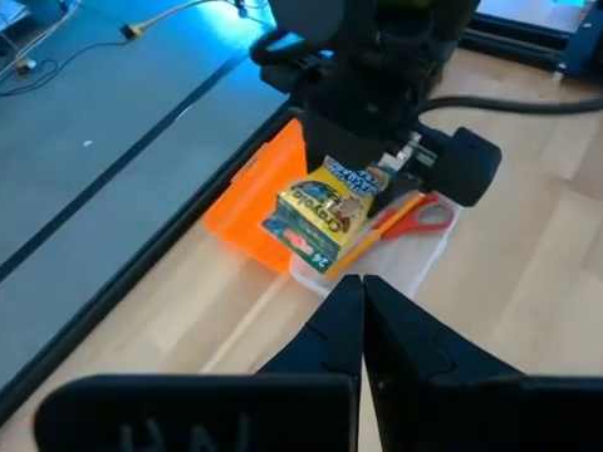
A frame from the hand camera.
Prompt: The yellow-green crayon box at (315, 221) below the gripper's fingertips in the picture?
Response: No

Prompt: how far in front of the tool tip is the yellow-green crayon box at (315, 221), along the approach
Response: Around 215 millimetres

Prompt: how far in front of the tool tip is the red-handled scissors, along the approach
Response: Around 369 millimetres

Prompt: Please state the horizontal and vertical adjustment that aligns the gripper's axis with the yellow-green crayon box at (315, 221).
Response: Left: 15 millimetres; down: 51 millimetres

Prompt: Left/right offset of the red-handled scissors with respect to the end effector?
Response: Right: 121 millimetres

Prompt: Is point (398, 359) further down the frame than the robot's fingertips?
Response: Yes

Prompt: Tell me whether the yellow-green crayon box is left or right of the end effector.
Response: Left

